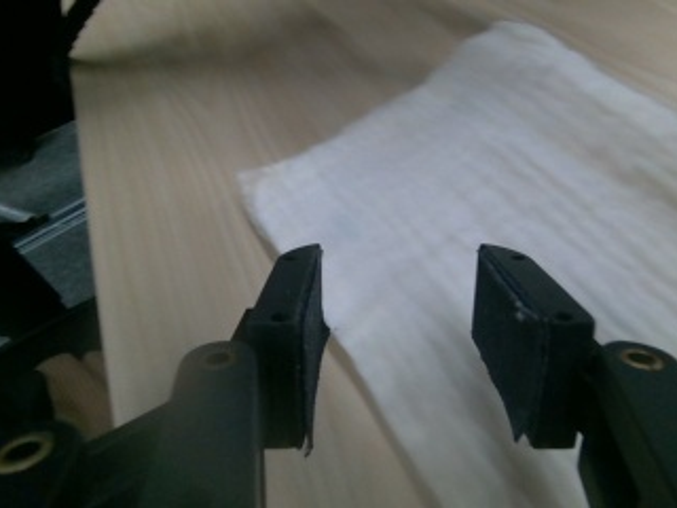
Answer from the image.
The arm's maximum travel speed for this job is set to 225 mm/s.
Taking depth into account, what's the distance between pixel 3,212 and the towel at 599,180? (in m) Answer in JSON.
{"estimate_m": 1.605}
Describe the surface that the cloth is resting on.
It is a light brown surface with a wood-grain pattern.
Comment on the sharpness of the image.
Soft and somewhat blurry
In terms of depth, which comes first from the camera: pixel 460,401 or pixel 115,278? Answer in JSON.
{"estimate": "pixel 460,401"}
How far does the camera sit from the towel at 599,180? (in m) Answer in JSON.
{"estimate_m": 0.153}
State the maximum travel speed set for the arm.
225 mm/s
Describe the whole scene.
A white cloth lies on a light wood-grain surface, with two dark gripper fingers reaching in from the bottom of the view. The fingers are open, and part of the cloth is visible between them. Dark objects and a grey area can be seen past the surface's left edge.
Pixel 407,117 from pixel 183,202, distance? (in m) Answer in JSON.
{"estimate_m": 0.103}
